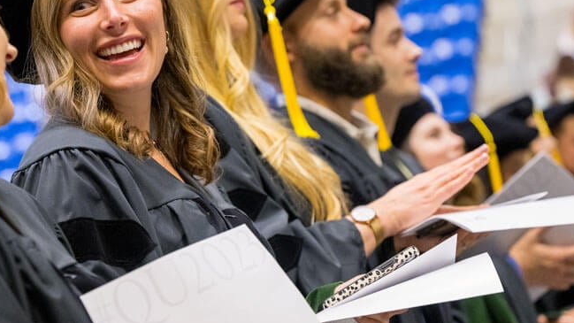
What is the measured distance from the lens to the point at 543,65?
46.2 ft

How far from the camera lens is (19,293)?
6.00ft

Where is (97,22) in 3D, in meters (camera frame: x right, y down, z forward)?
(-0.42, -0.31, 2.54)

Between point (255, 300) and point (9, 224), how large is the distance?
45 cm

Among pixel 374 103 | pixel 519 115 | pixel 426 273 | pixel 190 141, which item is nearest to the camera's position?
pixel 426 273

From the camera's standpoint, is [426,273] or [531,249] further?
[531,249]

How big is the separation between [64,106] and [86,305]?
77 centimetres

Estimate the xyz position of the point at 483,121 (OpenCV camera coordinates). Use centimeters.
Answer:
(82, -17, 491)

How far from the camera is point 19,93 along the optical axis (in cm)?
1721

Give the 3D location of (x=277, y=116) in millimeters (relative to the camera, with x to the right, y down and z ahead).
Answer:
(-31, -144, 3701)

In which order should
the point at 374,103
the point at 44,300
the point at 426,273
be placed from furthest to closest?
the point at 374,103
the point at 426,273
the point at 44,300

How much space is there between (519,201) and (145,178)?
1.00 m

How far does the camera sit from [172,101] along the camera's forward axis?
280 cm

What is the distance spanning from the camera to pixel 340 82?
3777mm

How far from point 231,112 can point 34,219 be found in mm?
1207

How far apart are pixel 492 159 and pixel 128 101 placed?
2450 mm

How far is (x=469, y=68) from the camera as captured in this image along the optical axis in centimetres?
1412

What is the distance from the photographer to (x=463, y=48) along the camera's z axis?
14566mm

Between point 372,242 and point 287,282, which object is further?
point 372,242

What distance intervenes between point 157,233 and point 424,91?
2.79 metres

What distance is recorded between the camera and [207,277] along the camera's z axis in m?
2.01

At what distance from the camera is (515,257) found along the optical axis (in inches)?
156

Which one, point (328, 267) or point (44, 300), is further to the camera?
point (328, 267)
